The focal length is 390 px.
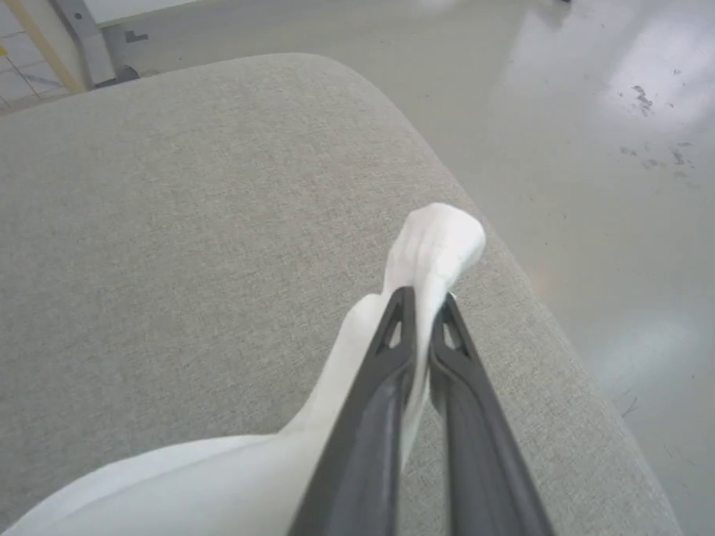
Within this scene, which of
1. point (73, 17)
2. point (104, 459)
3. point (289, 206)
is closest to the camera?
point (104, 459)

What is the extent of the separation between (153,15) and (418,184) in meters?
0.854

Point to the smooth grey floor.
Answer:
[688,179]

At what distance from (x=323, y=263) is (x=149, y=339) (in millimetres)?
99

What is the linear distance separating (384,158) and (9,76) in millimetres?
727

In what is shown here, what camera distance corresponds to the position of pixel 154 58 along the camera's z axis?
89.6 cm

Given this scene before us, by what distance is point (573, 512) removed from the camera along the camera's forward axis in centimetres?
17.3

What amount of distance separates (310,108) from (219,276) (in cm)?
16.2

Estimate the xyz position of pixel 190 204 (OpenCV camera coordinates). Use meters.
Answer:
(-0.106, -0.041, 0.262)

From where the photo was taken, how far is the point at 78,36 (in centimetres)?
74.3

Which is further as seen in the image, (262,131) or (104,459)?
(262,131)

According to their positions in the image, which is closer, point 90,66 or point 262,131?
point 262,131

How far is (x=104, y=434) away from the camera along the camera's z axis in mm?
192

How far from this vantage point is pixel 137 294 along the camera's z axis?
0.227 m

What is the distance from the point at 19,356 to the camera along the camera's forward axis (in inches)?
8.35

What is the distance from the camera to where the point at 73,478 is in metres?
0.183

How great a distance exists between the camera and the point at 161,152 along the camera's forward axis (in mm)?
287

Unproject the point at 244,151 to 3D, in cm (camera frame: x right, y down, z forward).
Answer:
(-8.0, -8.4, 28.9)
